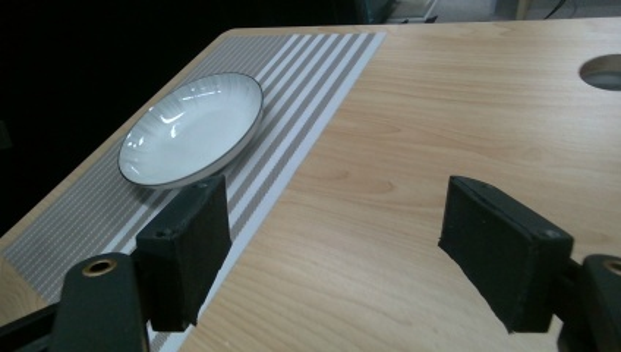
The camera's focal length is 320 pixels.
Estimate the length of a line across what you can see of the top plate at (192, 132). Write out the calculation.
Actual size ~ 17.6 cm
Edge pixels: (131, 181), (255, 82)
Size in pixels = sqrt((255 - 131)**2 + (181 - 82)**2) = 159 px
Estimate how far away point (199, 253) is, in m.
0.07
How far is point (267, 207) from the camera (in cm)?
28.9
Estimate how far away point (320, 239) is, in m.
0.25
